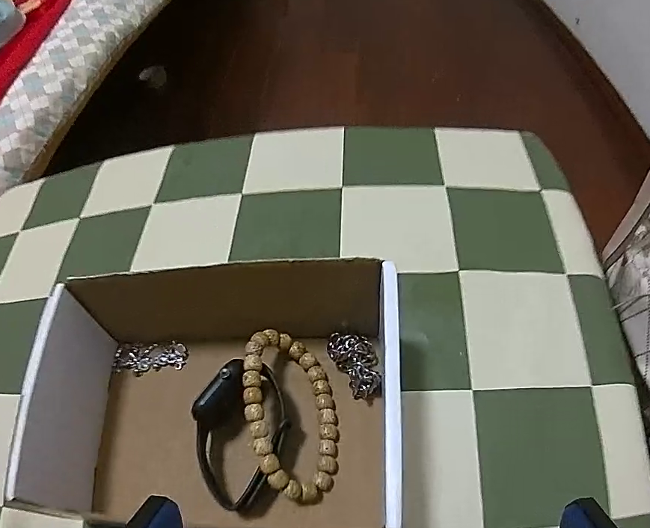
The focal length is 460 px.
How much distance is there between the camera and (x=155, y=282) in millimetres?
229

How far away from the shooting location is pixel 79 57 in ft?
2.146

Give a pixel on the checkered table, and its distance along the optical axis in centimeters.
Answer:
(389, 199), 33.3 centimeters

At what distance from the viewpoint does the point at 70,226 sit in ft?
1.189

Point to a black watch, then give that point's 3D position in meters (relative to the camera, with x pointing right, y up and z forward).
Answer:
(217, 401), at (-0.055, -0.066, 0.219)

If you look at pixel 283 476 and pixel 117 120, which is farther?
pixel 117 120

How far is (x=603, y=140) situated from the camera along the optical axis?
1076 millimetres

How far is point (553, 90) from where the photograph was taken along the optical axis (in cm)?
121.9

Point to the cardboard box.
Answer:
(390, 401)

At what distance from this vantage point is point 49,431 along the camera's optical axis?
19.7cm

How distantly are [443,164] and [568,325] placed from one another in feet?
0.523

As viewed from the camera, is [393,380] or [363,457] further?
[363,457]

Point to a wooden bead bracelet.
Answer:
(325, 416)

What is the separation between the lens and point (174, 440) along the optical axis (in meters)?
0.239

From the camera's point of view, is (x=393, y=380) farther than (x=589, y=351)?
No

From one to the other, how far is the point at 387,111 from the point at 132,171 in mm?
889

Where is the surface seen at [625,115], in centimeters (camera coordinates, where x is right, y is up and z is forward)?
(79.8, 46.4, 104.1)

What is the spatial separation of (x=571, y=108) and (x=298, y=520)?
4.403 feet

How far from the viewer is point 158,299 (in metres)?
0.239

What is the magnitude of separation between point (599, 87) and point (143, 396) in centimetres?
146.0

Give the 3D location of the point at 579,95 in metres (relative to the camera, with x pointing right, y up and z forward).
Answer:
(0.750, 0.567, 1.211)
